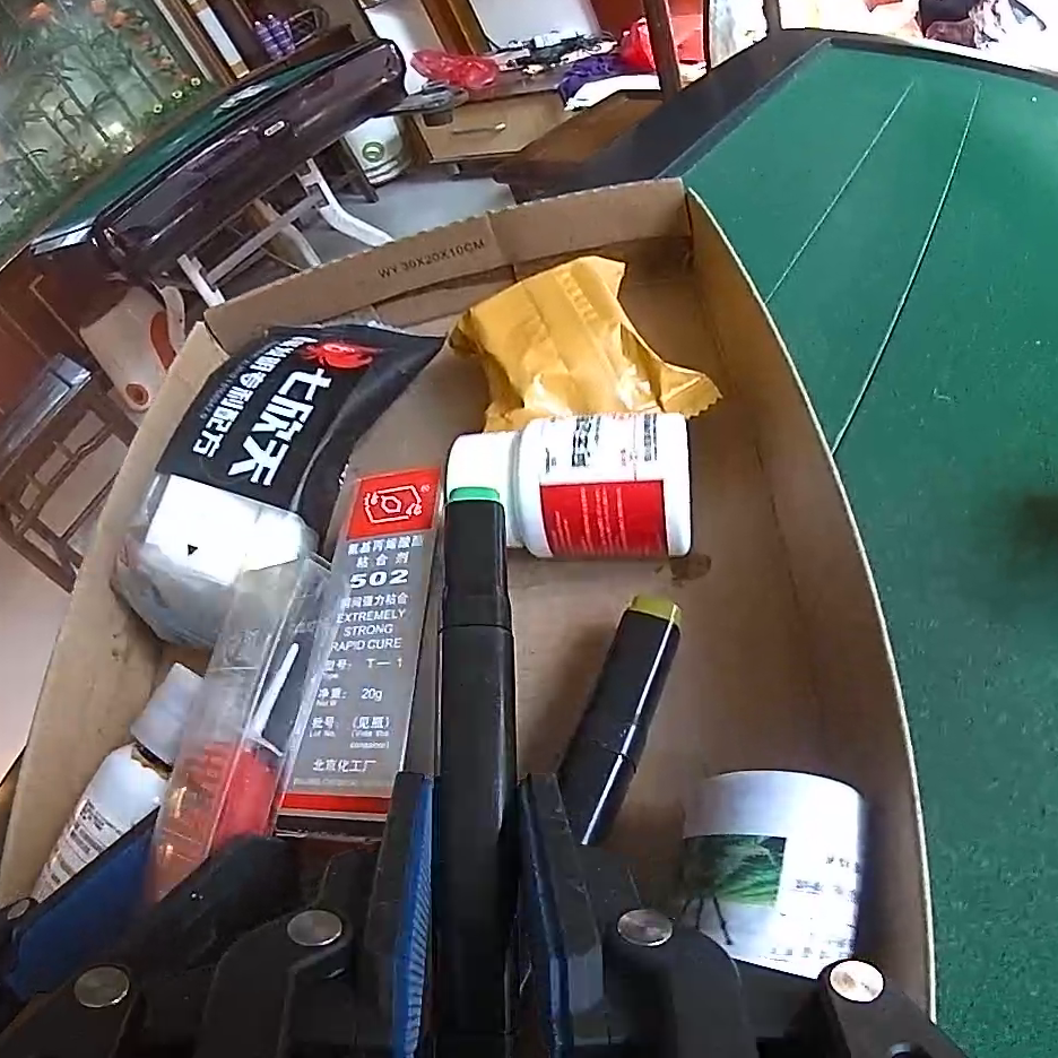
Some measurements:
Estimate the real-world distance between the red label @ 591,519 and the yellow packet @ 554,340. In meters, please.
About 0.066 meters, straight-line.
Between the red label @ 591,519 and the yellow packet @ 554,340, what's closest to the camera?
the red label
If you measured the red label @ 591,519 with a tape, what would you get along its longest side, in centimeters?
Roughly 2.7 centimeters.
